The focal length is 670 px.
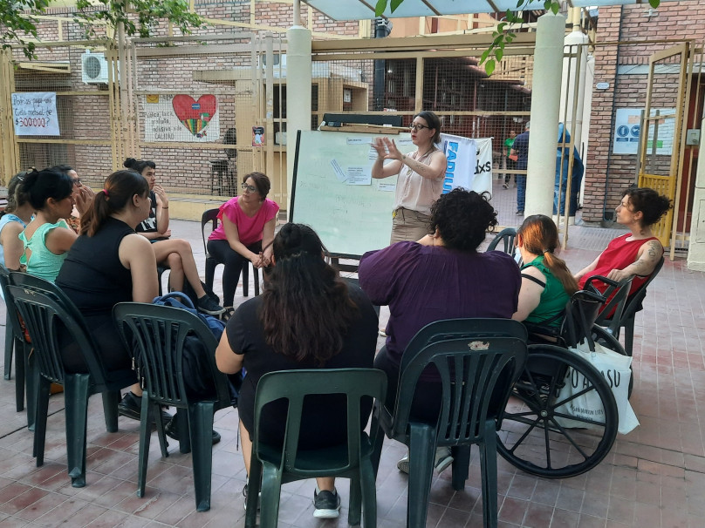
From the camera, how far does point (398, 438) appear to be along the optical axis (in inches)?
99.7

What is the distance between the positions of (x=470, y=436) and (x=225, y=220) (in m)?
3.35

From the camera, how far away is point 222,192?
36.8 feet

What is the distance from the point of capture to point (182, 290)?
13.3 ft

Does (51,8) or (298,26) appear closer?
(298,26)

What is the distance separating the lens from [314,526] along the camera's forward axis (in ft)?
8.82

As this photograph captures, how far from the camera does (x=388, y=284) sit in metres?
2.70

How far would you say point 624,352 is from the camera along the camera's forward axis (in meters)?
3.56

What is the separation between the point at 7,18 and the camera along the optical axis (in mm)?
10089

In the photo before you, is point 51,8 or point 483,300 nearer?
point 483,300

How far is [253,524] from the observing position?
2.47 meters

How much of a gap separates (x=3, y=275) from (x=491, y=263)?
8.42 ft

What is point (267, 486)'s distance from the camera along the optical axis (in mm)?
2245

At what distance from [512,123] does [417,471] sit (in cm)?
747

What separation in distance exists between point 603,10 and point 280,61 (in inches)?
204

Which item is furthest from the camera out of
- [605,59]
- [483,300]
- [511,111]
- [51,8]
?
[51,8]

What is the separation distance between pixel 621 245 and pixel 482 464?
6.66 ft

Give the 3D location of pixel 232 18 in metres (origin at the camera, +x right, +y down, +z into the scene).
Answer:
(-2.68, -5.48, 15.01)

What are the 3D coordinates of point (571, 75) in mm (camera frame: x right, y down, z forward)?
(3842, -3306, 11791)

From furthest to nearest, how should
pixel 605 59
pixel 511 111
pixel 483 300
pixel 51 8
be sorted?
pixel 51 8 > pixel 605 59 > pixel 511 111 > pixel 483 300

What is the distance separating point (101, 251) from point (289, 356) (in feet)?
4.07

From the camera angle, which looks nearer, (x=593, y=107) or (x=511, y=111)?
(x=511, y=111)

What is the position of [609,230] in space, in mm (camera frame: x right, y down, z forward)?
(3983, -520, 10440)
